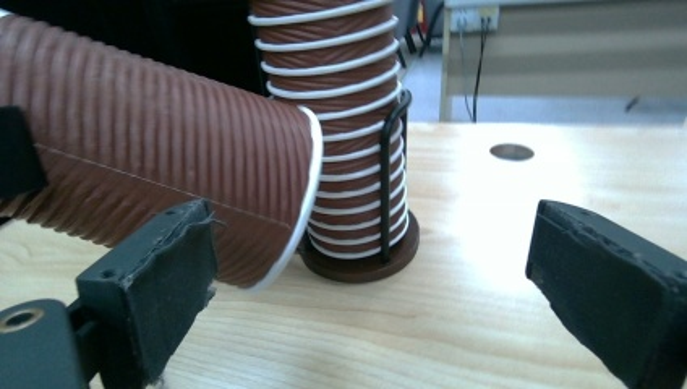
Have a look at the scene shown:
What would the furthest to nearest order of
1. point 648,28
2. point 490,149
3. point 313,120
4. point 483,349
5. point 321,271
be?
point 648,28 → point 490,149 → point 321,271 → point 483,349 → point 313,120

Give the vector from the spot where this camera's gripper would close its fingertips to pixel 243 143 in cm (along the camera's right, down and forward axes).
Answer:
(-4.3, -2.4, 1.0)

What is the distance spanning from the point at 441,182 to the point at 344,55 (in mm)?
226

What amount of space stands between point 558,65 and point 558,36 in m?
0.107

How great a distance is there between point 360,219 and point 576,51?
1459 millimetres

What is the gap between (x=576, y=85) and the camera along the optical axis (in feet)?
4.450

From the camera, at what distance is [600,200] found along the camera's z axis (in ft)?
1.075

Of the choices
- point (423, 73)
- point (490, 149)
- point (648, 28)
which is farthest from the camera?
point (423, 73)

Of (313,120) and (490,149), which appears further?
(490,149)

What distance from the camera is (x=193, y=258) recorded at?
78mm

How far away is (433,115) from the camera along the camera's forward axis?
7.106 feet

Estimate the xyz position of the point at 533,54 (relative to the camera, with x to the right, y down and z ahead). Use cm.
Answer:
(73.4, -53.7, 134.3)

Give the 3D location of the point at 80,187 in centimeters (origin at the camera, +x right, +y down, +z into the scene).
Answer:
(-8.0, -0.2, 10.6)

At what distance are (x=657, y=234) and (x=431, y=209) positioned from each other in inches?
7.09

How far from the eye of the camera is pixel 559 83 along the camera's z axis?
137.0 cm

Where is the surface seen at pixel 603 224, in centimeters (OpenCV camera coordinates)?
(5.6, 0.7, 7.5)

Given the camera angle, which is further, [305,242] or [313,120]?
[305,242]

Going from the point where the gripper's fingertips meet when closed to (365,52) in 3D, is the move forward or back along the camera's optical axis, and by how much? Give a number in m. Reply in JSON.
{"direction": "forward", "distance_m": 0.083}

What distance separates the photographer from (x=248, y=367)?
0.223 m

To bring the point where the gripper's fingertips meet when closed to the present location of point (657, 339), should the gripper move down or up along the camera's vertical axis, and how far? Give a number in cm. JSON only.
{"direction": "down", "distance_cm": 1.8}

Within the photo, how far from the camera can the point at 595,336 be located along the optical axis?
2.86 inches

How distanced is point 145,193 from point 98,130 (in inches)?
0.89

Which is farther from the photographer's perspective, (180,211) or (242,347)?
(242,347)

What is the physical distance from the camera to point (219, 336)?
24.6 centimetres

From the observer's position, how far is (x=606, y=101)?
82.88 inches

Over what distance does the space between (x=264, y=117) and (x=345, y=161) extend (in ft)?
0.326

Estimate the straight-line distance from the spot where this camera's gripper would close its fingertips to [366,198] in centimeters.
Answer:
13.1
